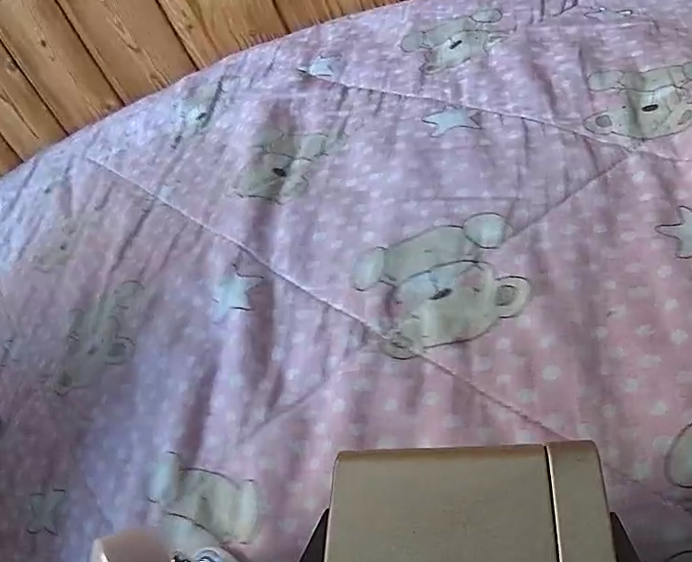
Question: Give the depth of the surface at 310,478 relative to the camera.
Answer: approx. 16.4 centimeters

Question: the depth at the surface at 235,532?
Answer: approx. 16.3 centimeters

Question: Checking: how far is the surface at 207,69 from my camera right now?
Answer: approx. 42.0 centimeters

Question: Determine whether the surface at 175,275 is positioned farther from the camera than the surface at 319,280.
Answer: yes

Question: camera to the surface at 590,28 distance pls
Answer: approx. 27.2 centimeters

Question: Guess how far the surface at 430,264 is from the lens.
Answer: approx. 20.0 centimeters

